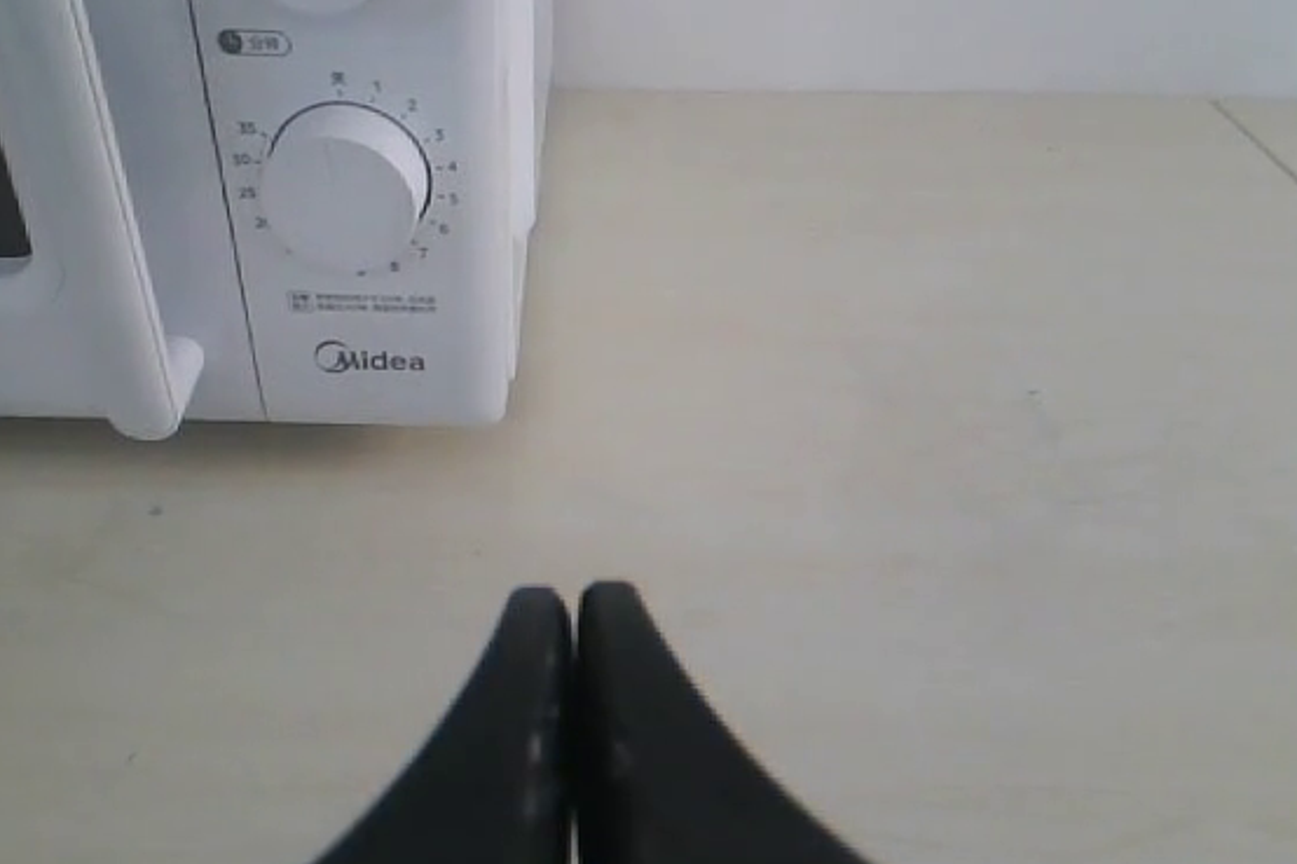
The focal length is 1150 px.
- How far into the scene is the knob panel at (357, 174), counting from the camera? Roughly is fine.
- About 310 millimetres
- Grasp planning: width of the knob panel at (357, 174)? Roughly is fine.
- About 44 millimetres
